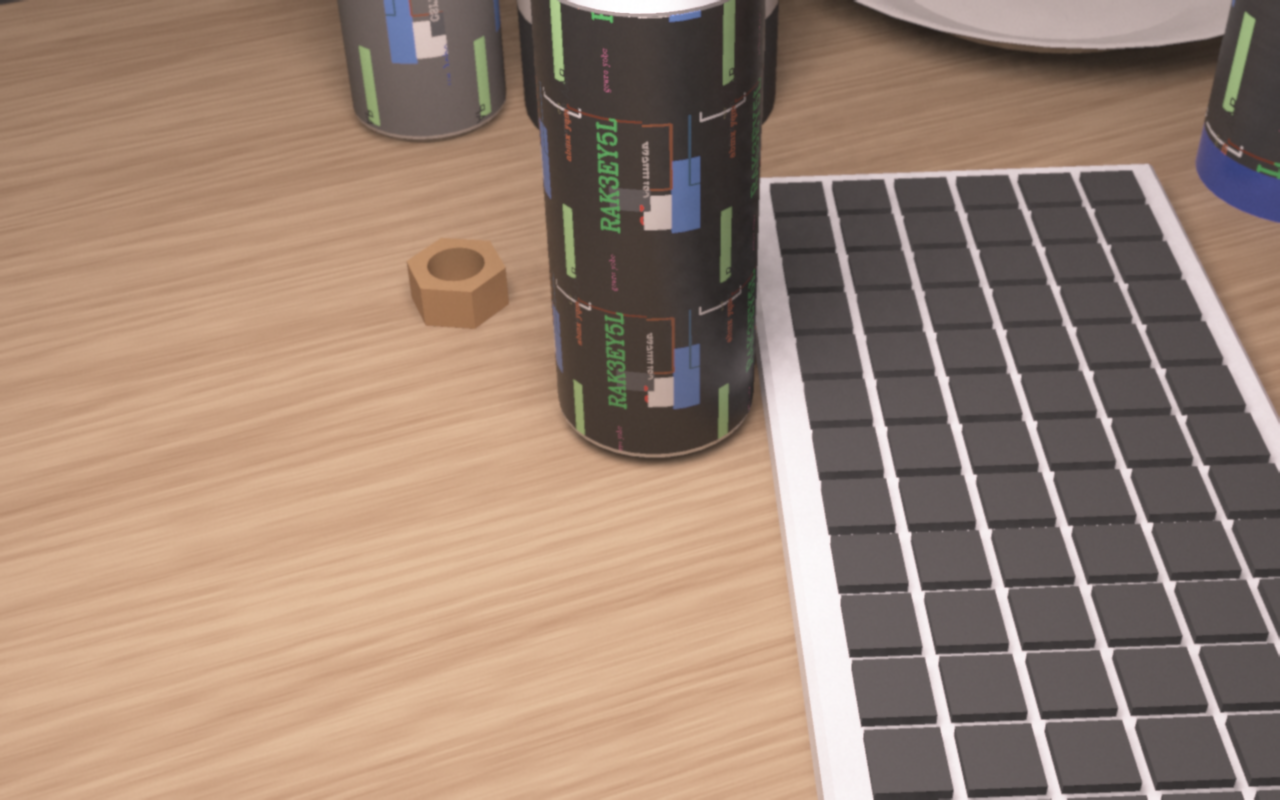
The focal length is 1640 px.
The nut @ (x=458, y=283) and the surface at (x=341, y=155): which of them is farther from the lens? Reply in plain English.
=> The surface at (x=341, y=155), it's more distant.
How far back from the lens is the surface at (x=1237, y=574) (mm)? Reply in plain English.
=> I'd estimate 375 mm.
how far between the surface at (x=341, y=155) and the nut @ (x=458, y=283)
Use mm. Reply in plain English.
=> About 105 mm.
